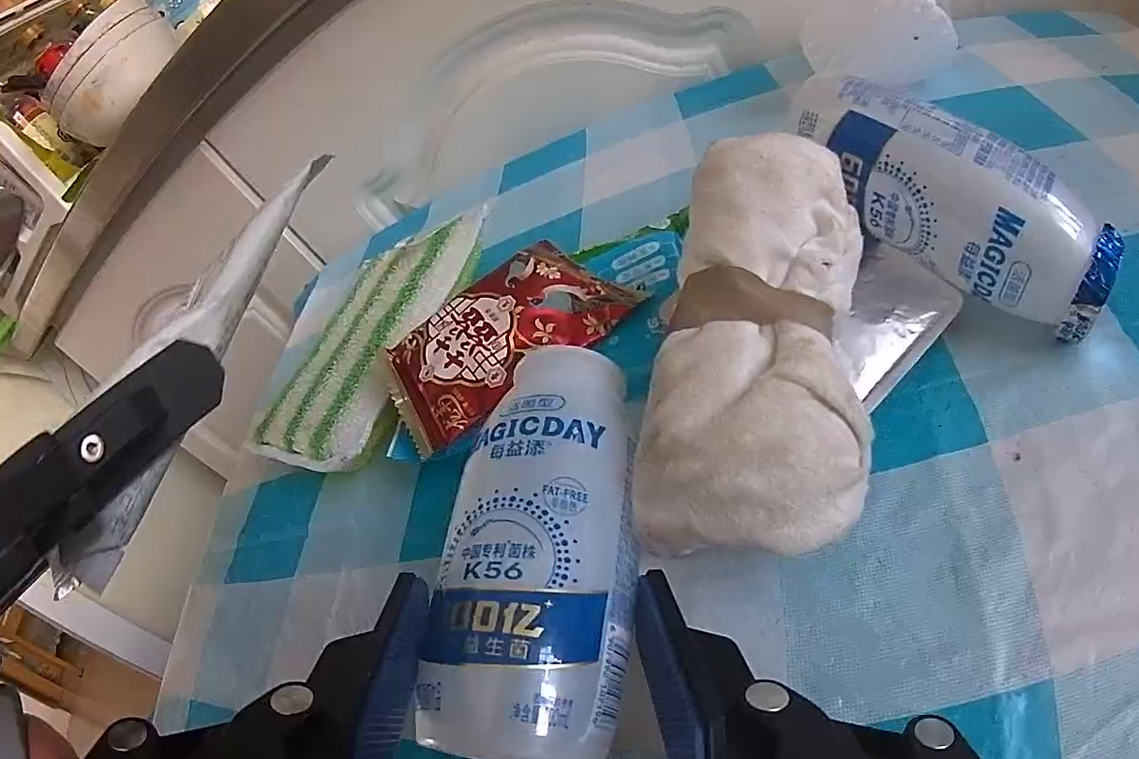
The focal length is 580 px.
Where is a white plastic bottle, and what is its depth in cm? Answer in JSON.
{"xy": [532, 611], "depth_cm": 9.7}
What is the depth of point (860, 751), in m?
0.06
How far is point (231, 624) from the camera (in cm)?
21.0
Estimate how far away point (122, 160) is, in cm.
30.9
